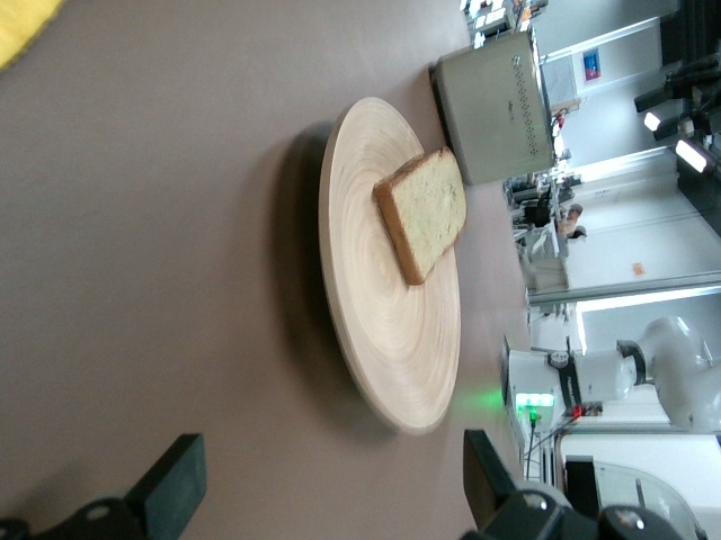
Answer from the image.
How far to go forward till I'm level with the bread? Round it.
about 32 cm
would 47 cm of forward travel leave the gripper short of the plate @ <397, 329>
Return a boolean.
false
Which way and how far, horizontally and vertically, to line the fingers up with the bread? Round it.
right: 7 cm, up: 12 cm
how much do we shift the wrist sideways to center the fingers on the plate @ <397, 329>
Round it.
right: 4 cm
